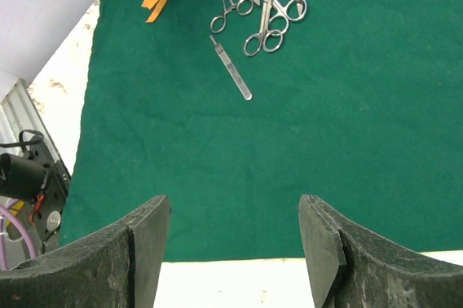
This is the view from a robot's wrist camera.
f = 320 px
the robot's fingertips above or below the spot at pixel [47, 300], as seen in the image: above
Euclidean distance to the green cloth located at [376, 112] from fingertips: 20.1 cm
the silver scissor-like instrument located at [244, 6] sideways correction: 0.6 cm to the right
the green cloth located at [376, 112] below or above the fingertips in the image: above
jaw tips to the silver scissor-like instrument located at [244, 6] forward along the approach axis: 33.8 cm
